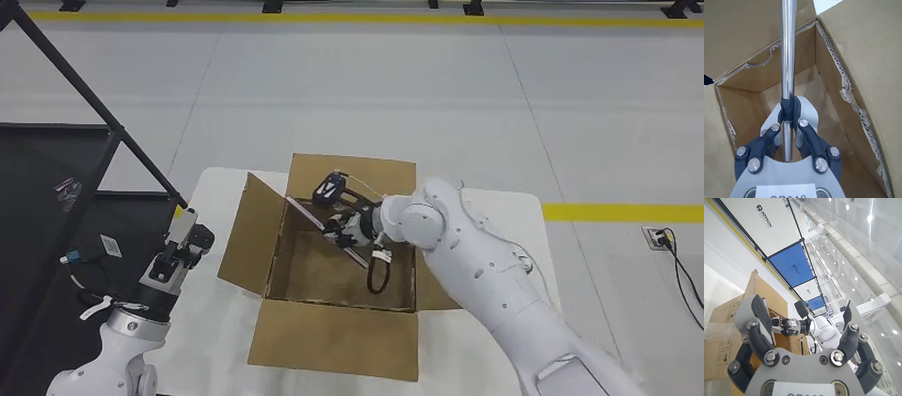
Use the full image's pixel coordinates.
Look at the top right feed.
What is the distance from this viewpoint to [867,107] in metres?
0.125

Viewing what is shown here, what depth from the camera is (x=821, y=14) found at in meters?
0.137

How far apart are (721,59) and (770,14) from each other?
0.115 metres

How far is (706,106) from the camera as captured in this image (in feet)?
0.534

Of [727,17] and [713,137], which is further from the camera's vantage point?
[713,137]

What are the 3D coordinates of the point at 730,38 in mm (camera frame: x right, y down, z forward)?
(-112, -96, 123)

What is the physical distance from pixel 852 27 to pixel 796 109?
13.9 cm

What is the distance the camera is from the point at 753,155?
2.25 inches

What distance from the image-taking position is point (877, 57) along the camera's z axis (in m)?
0.121

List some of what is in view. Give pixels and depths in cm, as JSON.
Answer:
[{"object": "shiny metal rod", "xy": [788, 56], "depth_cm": 9.1}]

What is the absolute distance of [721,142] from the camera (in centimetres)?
15.4

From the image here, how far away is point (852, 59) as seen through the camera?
5.06 inches

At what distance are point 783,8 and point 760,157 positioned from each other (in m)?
0.122

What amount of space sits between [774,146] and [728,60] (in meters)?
0.173

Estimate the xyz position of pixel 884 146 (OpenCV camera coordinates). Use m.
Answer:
(0.104, 0.061, 0.120)

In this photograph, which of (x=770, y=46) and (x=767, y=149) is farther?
(x=770, y=46)

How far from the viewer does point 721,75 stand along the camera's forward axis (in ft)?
0.539

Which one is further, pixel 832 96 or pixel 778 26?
pixel 832 96
